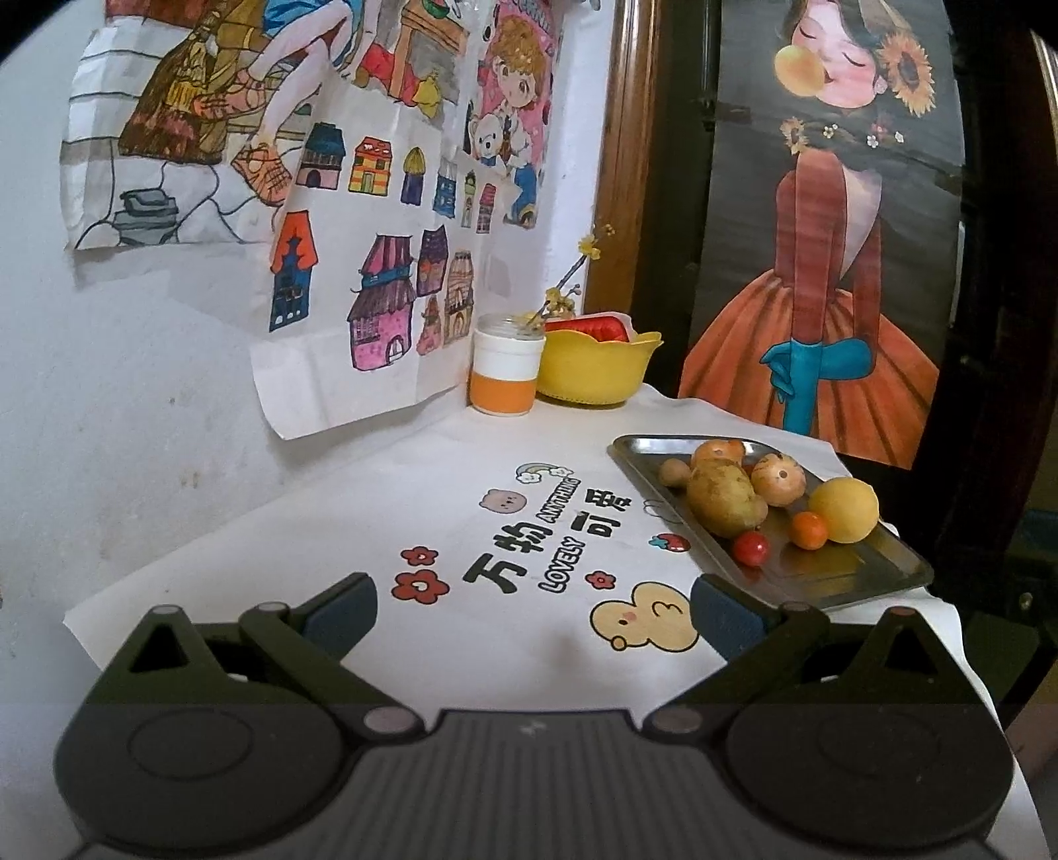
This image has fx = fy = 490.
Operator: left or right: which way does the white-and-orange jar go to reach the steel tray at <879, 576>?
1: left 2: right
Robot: 2
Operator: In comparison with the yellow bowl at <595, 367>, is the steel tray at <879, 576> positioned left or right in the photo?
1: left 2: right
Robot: 2
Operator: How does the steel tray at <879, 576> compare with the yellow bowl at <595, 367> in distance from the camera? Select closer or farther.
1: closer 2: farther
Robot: 1
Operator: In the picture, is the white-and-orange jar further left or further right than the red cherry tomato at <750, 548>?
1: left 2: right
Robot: 1
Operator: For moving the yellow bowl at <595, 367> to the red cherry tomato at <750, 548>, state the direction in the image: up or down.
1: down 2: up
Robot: 1
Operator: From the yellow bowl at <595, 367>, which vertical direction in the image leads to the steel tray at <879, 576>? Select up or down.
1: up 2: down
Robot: 2
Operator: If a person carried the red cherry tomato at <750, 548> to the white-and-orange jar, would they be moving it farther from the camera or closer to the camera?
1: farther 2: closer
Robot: 1
